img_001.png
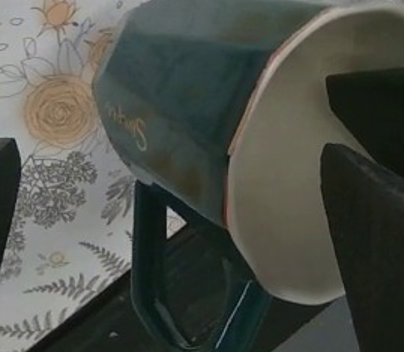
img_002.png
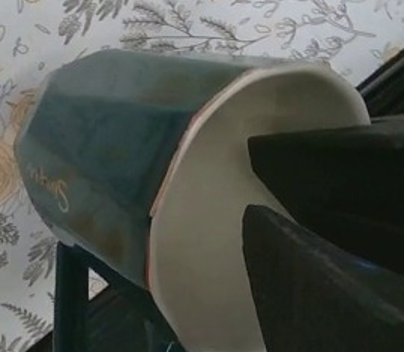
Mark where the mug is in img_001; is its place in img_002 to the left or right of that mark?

left

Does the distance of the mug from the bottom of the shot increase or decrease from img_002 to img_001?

increase

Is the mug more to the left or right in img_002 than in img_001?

left

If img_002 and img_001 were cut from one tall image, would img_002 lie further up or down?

up

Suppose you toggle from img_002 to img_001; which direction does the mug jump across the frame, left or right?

right

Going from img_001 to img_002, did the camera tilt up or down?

up

